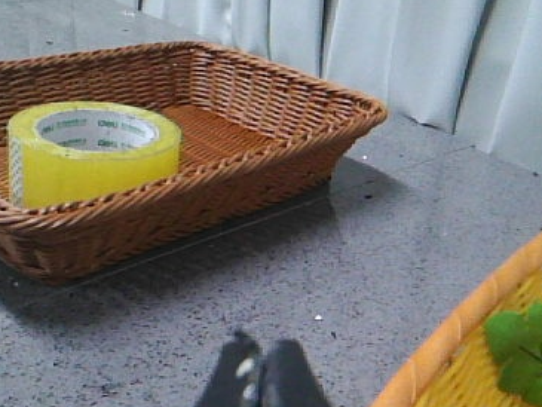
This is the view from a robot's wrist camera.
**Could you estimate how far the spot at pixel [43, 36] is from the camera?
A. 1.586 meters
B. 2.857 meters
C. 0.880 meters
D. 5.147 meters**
C

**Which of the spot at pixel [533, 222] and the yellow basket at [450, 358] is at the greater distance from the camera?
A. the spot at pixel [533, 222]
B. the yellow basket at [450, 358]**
A

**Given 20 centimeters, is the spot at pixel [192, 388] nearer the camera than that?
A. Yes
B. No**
B

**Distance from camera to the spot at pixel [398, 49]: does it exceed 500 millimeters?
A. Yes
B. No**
A

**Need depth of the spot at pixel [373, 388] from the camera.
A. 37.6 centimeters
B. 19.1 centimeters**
A

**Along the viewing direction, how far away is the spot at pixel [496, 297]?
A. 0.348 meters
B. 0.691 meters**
A

